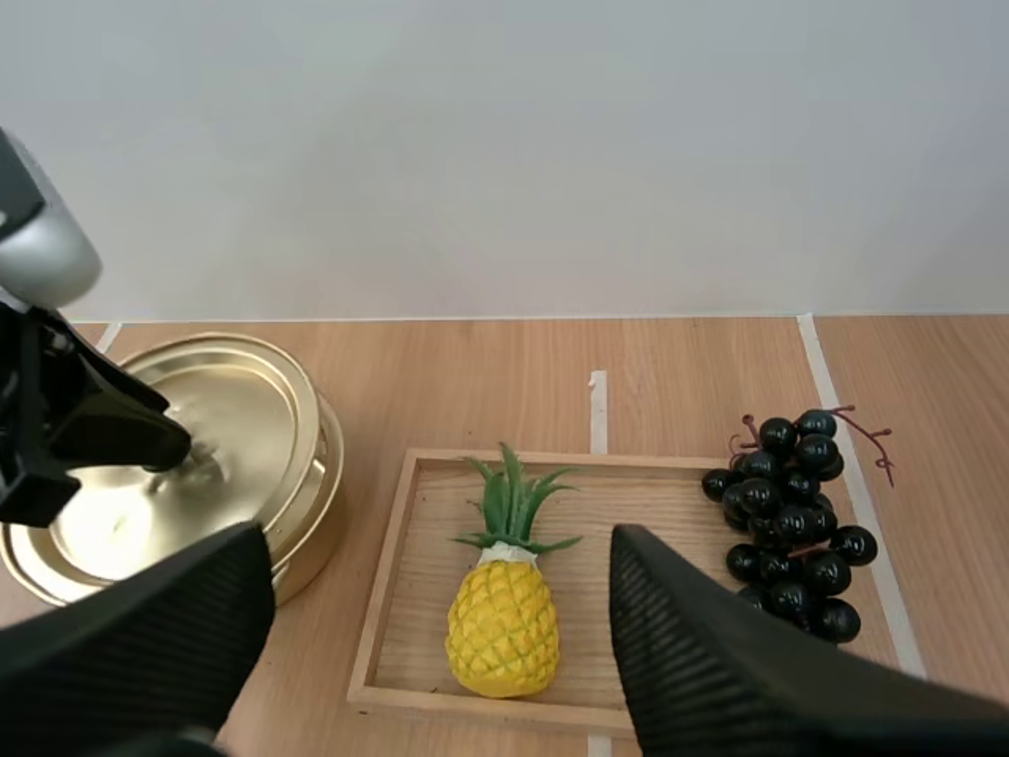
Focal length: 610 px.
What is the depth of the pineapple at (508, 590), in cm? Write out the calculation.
Real span ≈ 11.1 cm
Edges: (492, 695), (526, 482)
Apparent span = √((526 − 492)² + (695 − 482)²) = 216 px
Distance from the camera = focal length × real span ÷ apparent span = 610 × 11.1 ÷ 216 = 31.3 cm
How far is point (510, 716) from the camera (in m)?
0.311
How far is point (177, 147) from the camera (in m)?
0.421
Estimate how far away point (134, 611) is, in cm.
7.6
